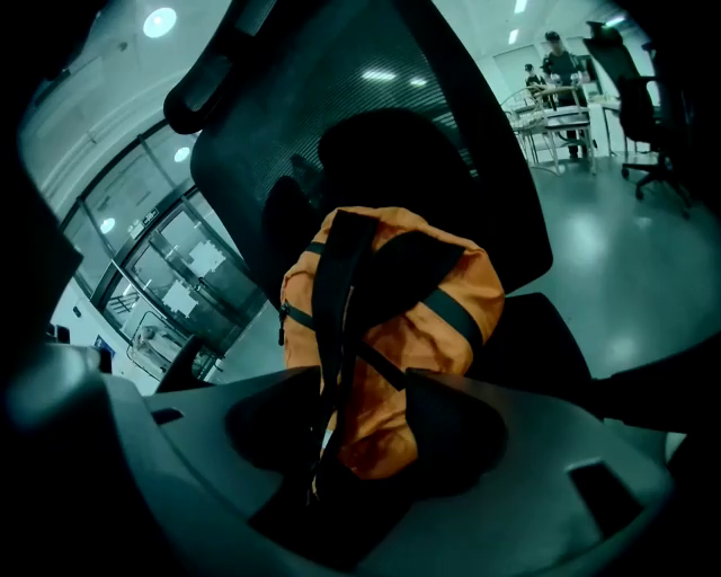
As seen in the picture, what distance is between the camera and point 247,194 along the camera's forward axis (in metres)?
0.248

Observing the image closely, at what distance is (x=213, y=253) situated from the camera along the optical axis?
2354 mm

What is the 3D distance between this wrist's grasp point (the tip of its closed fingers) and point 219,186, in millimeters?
396

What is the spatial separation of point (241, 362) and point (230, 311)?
1091 millimetres

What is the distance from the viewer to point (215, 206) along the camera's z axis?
0.270 meters

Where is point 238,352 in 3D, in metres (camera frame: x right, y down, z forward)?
(-1.948, 1.036, 2.262)

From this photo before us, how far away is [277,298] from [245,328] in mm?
3223

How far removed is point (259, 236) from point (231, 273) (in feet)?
10.251

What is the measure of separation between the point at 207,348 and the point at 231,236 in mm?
3426

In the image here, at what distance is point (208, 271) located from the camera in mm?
2331

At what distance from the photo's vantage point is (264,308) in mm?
2846

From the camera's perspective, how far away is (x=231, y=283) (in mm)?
2588

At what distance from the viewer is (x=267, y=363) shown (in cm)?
167.2

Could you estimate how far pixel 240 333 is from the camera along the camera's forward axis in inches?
106.93

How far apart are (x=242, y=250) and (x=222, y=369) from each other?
3.100 m

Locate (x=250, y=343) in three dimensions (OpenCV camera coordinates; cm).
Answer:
(-164.6, 84.0, 221.1)

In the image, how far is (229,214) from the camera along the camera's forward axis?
0.887 ft

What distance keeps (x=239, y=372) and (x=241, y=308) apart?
1.285m

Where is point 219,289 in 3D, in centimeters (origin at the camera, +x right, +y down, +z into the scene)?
(-246.9, 4.2, 246.0)
